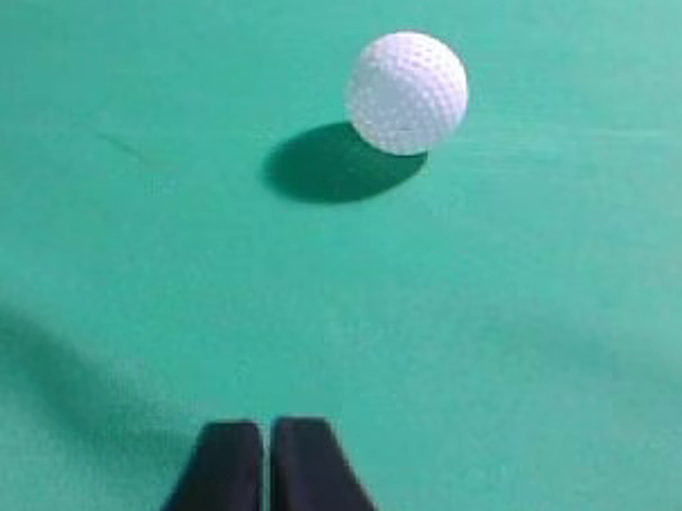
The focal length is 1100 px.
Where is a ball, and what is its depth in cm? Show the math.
Location: (404, 91)
Edge pixels: (408, 32), (408, 156)
Apparent size = 156 - 32 = 124 px
Physical size ≈ 3.6 cm
Distance from the camera = focal length · physical size / apparent size = 1100 · 3.6 / 124 = 31.9 cm
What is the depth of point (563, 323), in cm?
29.4
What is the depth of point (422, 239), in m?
0.314
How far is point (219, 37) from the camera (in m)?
0.382
